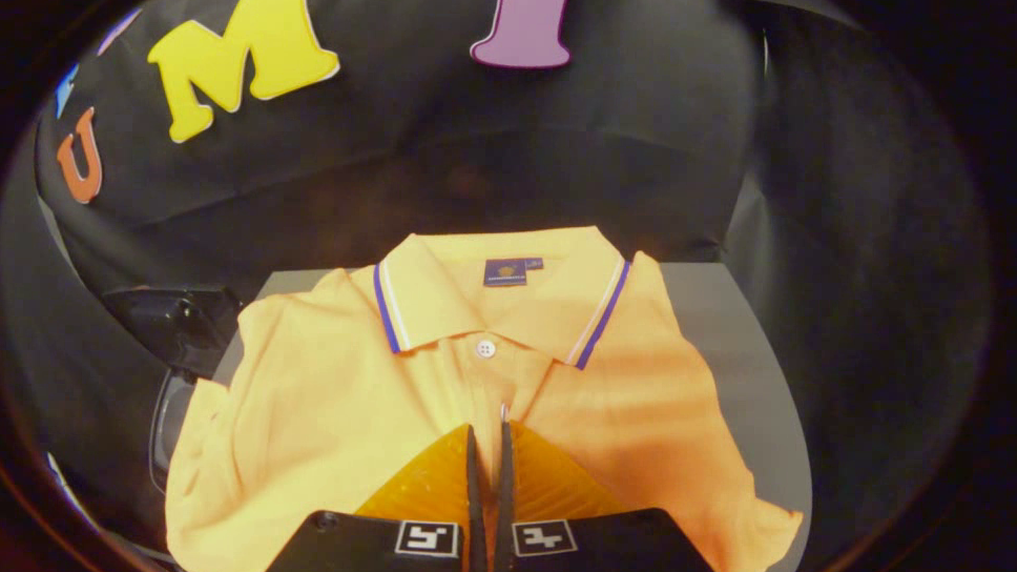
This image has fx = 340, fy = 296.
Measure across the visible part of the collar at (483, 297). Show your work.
Actual span ≈ 13.2 cm
Opposite edges: (376, 297), (618, 297)
Span in pixels = 618 − 376 = 242 px
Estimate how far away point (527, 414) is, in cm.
13.5
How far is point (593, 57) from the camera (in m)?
0.37
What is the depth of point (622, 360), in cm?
14.6
